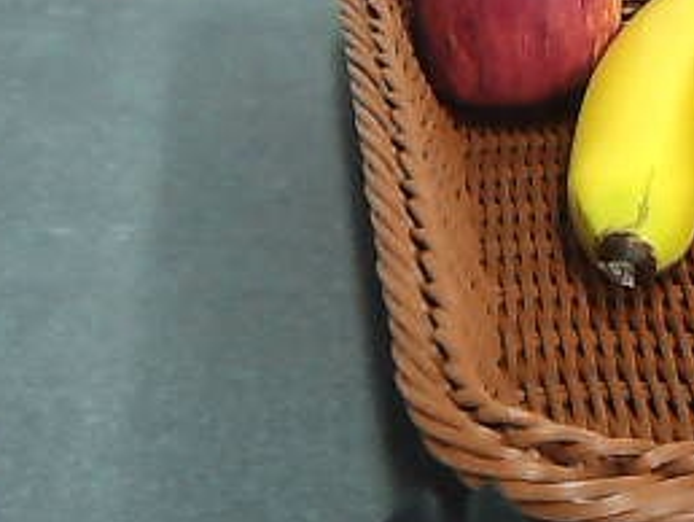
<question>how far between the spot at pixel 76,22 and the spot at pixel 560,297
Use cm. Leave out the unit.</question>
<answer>24</answer>
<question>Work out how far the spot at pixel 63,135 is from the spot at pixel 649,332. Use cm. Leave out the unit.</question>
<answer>20</answer>
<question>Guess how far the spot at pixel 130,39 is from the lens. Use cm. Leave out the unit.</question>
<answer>47</answer>
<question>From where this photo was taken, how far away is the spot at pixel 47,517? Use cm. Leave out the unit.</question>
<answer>27</answer>
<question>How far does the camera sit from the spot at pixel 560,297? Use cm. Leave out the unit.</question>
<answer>33</answer>
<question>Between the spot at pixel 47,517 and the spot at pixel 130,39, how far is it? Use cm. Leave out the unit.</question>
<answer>24</answer>
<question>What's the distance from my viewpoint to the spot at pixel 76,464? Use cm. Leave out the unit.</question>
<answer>29</answer>
